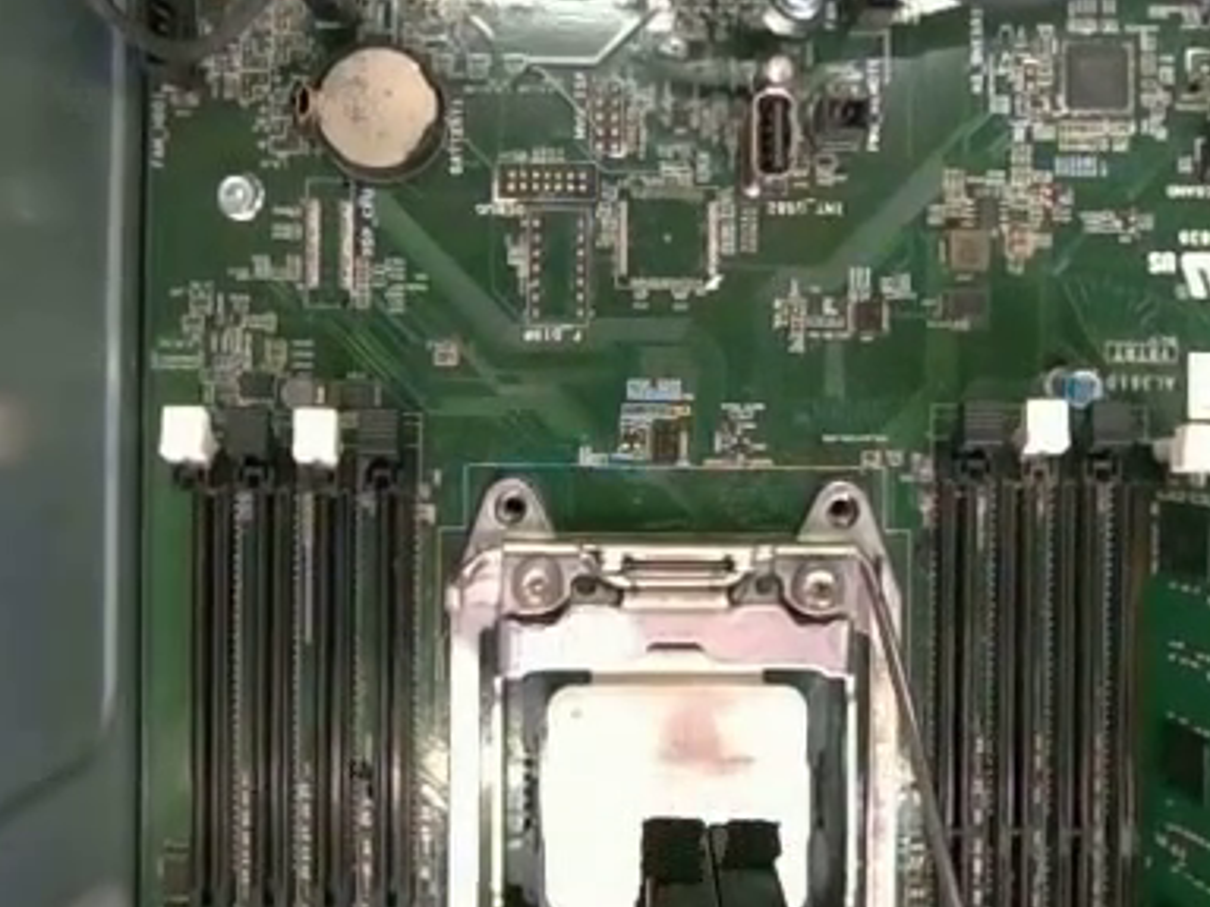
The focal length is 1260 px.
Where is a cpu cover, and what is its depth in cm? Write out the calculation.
Location: (666, 637)
Endpoints: (452, 729), (896, 729)
Size in pixels = 896 - 452 = 444 px
Physical size ≈ 7.5 cm
Distance = focal length · physical size / size in pixels = 1260 · 7.5 / 444 = 21.3 cm
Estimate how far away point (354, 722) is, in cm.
20.9
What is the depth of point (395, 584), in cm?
20.9
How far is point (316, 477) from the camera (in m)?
0.204
